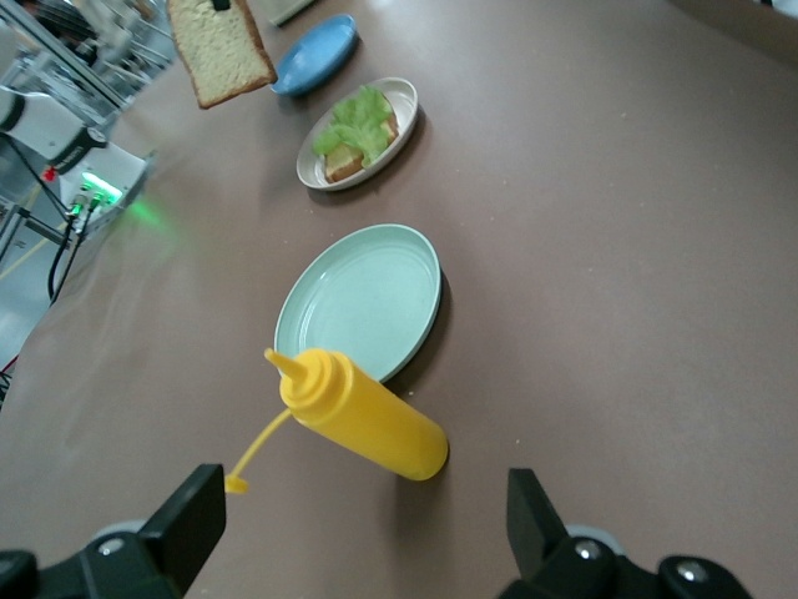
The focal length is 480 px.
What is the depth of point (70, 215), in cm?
107.2
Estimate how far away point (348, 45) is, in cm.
84.4
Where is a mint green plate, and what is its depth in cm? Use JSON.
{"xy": [364, 302], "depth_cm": 49.9}
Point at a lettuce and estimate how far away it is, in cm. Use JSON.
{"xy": [358, 117], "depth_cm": 64.0}
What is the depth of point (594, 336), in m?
0.359
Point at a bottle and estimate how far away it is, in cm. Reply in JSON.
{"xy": [328, 393], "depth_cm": 26.2}
